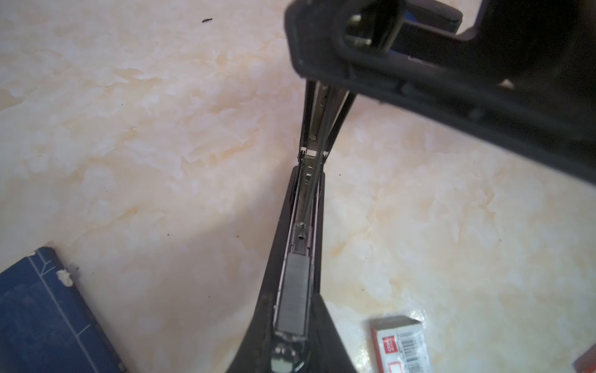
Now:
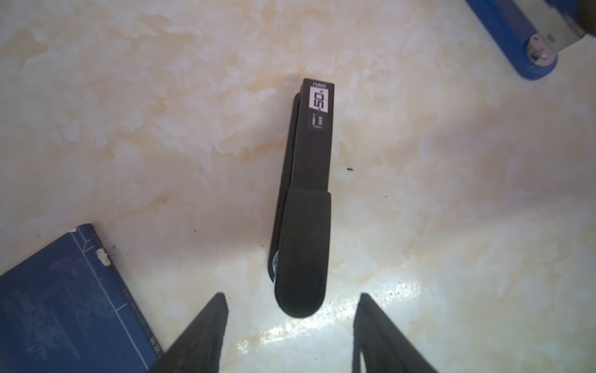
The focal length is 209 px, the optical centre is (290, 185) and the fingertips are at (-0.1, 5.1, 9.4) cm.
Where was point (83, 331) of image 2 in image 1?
[31, 371]
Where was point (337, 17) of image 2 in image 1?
[274, 58]
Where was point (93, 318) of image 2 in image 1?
[46, 351]
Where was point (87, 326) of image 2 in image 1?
[37, 364]
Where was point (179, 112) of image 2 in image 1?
[150, 134]
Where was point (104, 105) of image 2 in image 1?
[76, 138]
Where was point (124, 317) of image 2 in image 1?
[87, 342]
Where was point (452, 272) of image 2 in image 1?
[411, 227]
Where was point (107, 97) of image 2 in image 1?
[80, 132]
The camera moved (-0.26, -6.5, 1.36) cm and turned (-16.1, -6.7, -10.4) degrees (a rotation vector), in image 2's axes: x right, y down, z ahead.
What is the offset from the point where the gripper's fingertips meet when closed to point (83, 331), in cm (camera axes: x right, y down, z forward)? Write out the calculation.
Match in image 1: (31, 371)
Lens distortion: small
Corrected for the turn = (31, 371) rotated by (16.1, 6.7, 10.4) degrees = (98, 238)
Shift in y = 238 - 331 = -93 px
Pixels from centre = 238 - 185 = 53 px
Depth = (focal length × move down - pixels from centre × move ahead) / shift = (209 × (-6.5) - 53 × 1.36) / (-93) = (-1358.5 - 72.08) / (-93) = -1430.58 / (-93) = 15.4 cm
Right of the camera ≈ -15.3 cm
Down from the camera ≈ 10.1 cm
From the fingertips = (right, down, depth) - fingertips = (-15.3, 10.1, 15.4) - (-0.1, 5.1, 9.4) = (-15.2, 5.0, 6.0) cm
Between the fingers? no
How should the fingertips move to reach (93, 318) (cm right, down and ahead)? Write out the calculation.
Match in image 1: (46, 351)
Lens distortion: small
Corrected for the turn = (46, 351) rotated by (16.1, 6.7, 10.4) degrees = (106, 227)
Shift in y = 227 - 318 = -91 px
Pixels from centre = 227 - 185 = 42 px
Depth = (focal length × move down - pixels from centre × move ahead) / shift = (209 × (-6.5) - 42 × 1.36) / (-91) = (-1358.5 - 57.12) / (-91) = -1415.62 / (-91) = 15.6 cm
Right of the camera ≈ -14.8 cm
Down from the camera ≈ 9.3 cm
From the fingertips = (right, down, depth) - fingertips = (-14.8, 9.3, 15.6) - (-0.1, 5.1, 9.4) = (-14.7, 4.2, 6.2) cm
Between the fingers? no
